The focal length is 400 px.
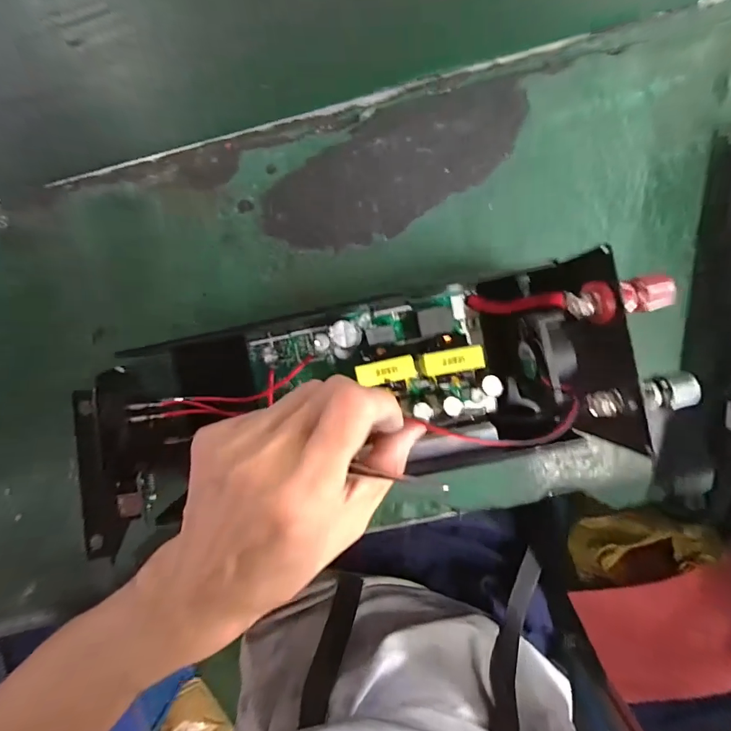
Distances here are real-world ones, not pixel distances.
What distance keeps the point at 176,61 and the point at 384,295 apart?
39.12 inches

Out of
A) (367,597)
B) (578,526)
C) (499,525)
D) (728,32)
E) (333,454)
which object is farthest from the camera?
(578,526)

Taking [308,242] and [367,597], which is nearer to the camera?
[308,242]

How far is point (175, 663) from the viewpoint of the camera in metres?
0.182

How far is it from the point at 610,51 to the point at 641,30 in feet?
0.068

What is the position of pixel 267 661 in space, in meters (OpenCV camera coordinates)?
(-0.092, 0.277, 0.378)

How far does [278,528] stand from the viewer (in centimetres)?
14.9

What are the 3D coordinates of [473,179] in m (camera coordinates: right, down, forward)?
(0.070, -0.121, 0.261)

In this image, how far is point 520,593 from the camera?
39.8 centimetres

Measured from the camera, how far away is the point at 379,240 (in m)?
0.268

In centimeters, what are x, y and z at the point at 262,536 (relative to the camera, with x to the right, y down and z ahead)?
(-3.9, 6.4, 15.2)

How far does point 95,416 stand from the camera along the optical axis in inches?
7.80

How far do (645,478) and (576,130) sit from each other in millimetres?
229

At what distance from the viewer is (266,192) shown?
266 mm

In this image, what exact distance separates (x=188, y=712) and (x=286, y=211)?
115.2cm

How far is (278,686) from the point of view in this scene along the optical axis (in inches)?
14.26

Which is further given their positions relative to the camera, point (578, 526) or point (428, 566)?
point (578, 526)

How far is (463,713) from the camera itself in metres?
0.320

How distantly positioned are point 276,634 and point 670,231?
0.463 m

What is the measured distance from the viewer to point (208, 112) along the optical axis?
100.8 cm

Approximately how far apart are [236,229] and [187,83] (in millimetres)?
944

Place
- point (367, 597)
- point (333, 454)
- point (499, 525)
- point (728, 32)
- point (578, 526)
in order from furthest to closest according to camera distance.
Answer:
point (578, 526)
point (499, 525)
point (367, 597)
point (728, 32)
point (333, 454)
